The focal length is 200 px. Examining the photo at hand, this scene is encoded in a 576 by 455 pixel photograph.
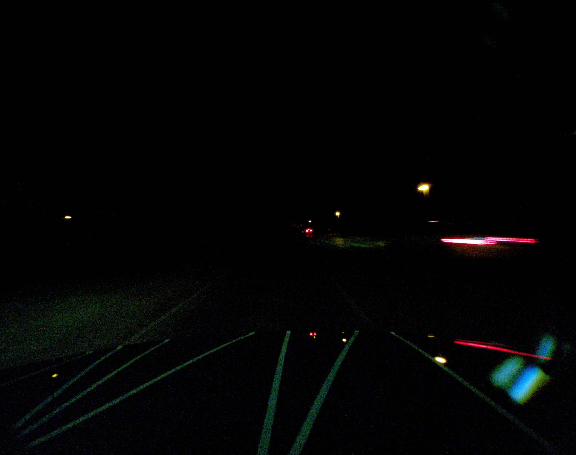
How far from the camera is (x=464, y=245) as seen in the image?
5.71m

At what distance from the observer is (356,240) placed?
2336cm

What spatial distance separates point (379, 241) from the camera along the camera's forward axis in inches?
767

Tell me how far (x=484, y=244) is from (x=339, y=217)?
36.0 metres

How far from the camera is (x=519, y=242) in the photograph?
4789 mm

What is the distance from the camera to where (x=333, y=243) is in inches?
818

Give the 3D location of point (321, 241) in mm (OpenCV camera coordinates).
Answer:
(3749, 1384, 23750)

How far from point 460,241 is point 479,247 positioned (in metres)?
0.62

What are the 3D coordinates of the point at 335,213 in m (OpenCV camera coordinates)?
(11.41, -4.06, 49.72)

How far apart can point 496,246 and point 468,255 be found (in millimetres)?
703

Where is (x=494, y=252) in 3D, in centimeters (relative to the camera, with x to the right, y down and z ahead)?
(507, 57, 500)

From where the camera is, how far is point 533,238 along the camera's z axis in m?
4.85

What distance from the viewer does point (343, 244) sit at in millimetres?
18479

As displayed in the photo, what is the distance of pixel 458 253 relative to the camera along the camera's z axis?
19.3 ft

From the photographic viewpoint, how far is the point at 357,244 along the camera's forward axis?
17907mm
